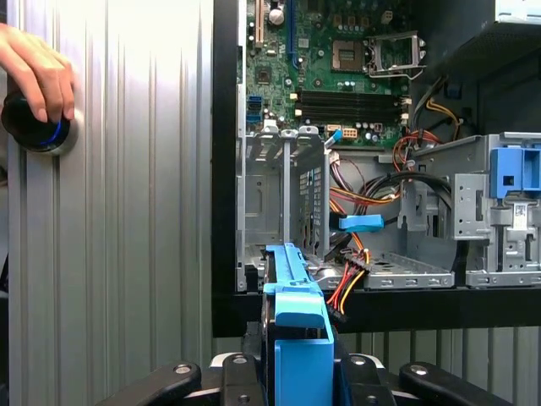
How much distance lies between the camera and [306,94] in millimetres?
429

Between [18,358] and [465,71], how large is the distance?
669mm

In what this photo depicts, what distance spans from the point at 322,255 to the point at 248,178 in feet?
0.573

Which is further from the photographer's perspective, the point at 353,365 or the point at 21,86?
the point at 21,86

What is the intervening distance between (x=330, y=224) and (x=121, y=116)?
317mm

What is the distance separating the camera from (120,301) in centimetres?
42.8

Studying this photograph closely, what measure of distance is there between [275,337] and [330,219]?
158mm

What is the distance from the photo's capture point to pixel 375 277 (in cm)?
28.8

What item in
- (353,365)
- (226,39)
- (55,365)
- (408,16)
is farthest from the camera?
(408,16)

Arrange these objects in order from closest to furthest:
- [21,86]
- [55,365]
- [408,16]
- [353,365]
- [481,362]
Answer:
1. [353,365]
2. [21,86]
3. [55,365]
4. [408,16]
5. [481,362]

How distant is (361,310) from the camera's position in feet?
0.922

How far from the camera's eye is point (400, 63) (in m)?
0.441

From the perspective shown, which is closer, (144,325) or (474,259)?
(474,259)

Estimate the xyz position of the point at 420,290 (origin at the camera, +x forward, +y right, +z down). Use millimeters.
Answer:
(287, 130, 72)

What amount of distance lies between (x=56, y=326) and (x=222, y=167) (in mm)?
333

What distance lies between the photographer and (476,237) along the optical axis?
30.4 centimetres

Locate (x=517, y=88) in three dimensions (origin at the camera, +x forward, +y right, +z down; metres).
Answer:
(0.400, 0.299, -0.144)

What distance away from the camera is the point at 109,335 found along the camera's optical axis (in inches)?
16.76

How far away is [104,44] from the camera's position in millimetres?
425

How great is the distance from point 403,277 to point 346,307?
0.192 ft

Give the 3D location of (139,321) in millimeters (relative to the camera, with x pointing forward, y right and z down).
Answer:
(430, -170, 148)

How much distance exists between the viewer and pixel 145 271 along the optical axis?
0.432m

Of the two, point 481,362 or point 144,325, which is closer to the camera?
point 144,325
